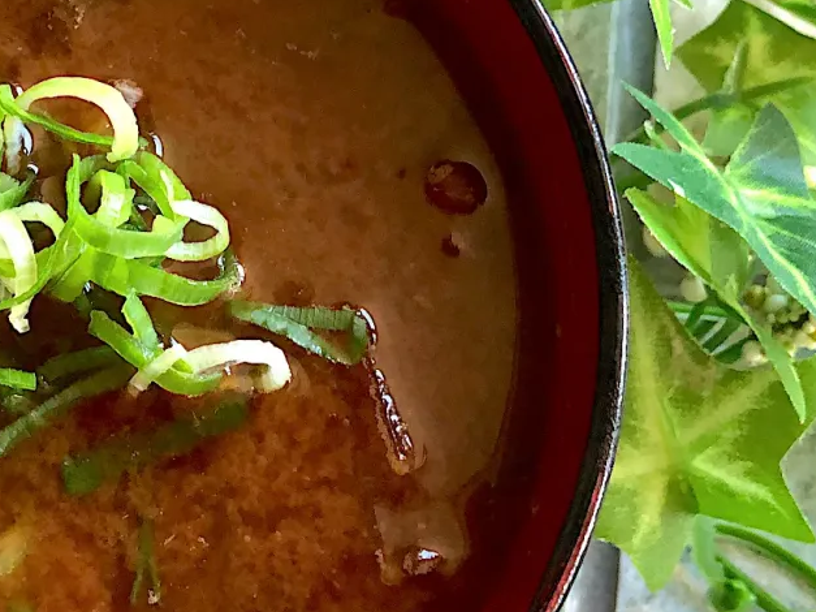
The distance separating the ivy leaf at x=699, y=442 and the sliced green onion at x=17, y=434 is roughly 0.082 m.
Measured point to point, pixel x=629, y=100 and pixel x=113, y=417 are 0.083 m apart.
When pixel x=100, y=258 and pixel x=629, y=100 are compared by distance to the camera, the closer is pixel x=100, y=258.
The actual distance between pixel x=100, y=258 and pixel x=340, y=214 is close to 0.029 m.
The distance from the camera to the sliced green onion at x=17, y=434 is 0.256 m.
